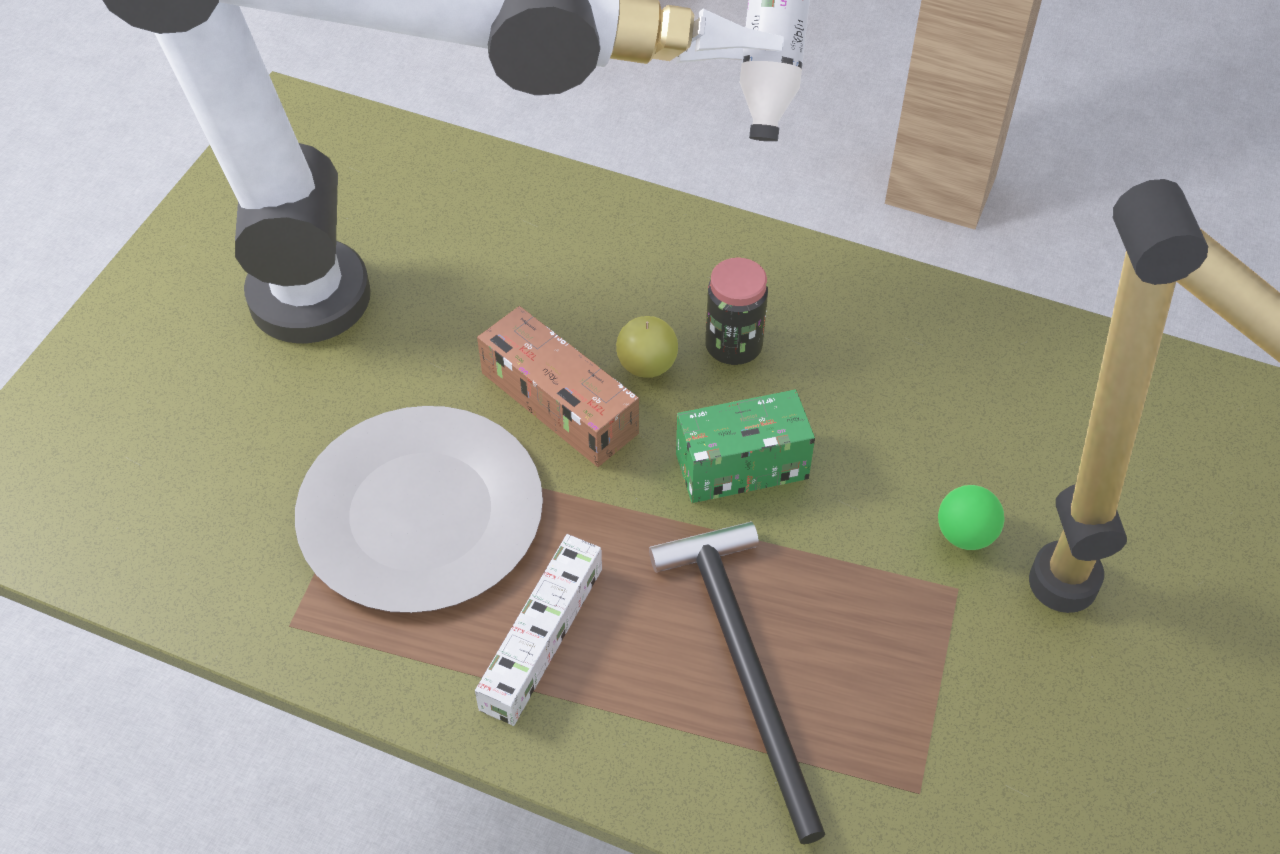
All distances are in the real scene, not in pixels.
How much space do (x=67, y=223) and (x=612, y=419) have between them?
1.871m

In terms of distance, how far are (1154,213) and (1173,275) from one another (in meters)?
0.051

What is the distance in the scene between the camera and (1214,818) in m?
1.384

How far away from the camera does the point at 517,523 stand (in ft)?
5.125

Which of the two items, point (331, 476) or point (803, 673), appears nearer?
point (803, 673)

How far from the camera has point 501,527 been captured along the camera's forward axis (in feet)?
5.127

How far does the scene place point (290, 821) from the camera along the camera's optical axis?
2.271 m

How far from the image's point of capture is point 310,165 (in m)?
1.634

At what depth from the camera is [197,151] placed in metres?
3.142

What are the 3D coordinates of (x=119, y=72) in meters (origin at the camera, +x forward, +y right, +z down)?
(3.292, -1.143, -0.779)

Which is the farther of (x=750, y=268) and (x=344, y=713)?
(x=750, y=268)

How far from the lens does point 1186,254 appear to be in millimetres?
1089

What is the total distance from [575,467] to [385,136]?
22.87 inches

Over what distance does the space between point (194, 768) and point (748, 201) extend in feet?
5.019

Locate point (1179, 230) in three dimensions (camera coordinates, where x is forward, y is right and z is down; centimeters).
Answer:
(107.5, 38.7, -14.1)

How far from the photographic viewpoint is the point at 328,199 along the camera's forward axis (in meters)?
1.631

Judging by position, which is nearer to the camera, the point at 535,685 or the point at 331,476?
the point at 535,685
